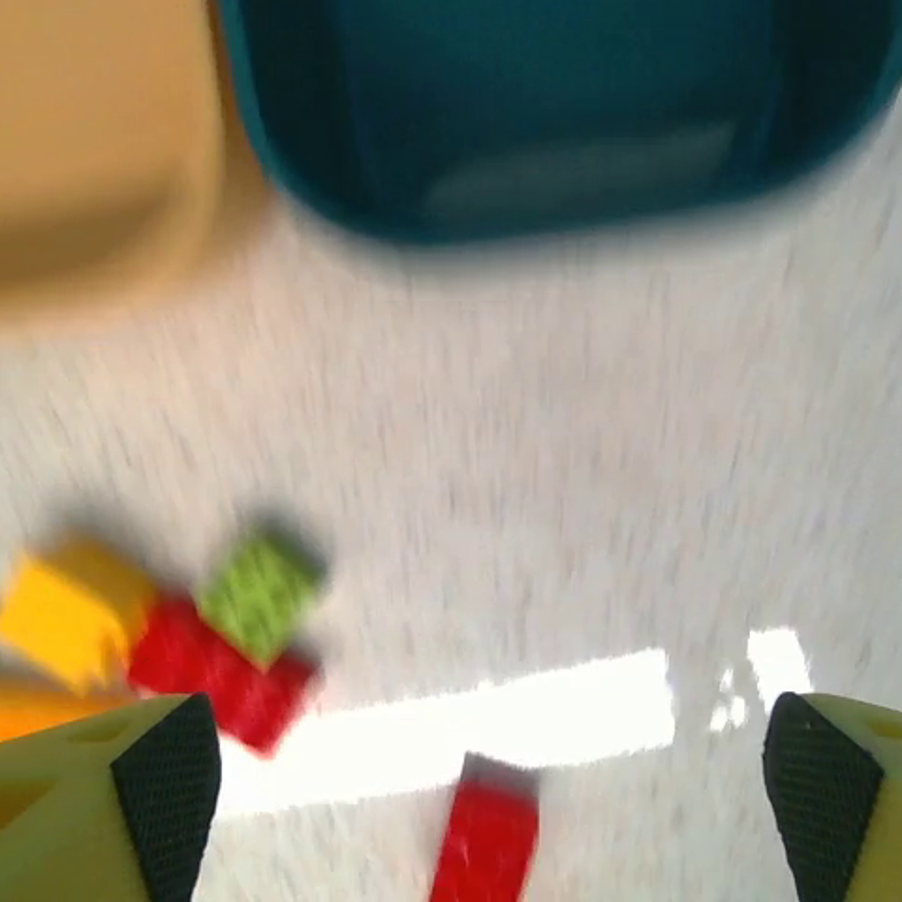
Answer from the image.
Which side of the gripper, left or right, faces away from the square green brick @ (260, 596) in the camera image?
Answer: Right
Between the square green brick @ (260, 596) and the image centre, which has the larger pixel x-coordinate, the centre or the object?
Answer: The centre
